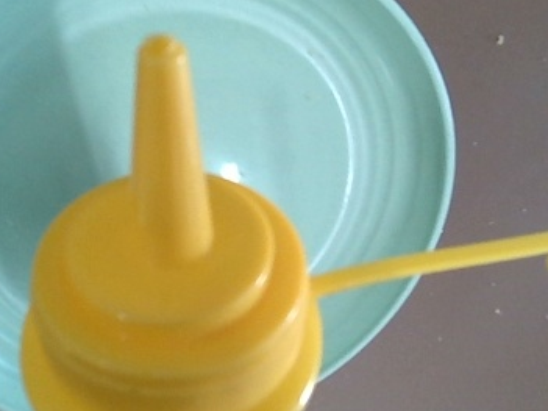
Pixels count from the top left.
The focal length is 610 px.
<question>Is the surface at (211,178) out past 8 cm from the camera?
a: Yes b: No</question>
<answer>a</answer>
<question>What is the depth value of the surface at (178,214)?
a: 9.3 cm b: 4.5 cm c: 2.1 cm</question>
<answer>a</answer>
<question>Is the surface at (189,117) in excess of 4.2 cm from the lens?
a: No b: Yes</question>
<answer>b</answer>
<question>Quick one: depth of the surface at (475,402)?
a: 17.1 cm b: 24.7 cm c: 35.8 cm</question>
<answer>c</answer>
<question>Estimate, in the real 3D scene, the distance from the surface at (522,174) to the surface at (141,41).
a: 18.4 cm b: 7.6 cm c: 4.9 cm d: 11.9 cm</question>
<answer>a</answer>
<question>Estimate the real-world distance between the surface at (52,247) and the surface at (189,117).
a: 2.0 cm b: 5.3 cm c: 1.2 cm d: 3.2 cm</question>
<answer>d</answer>
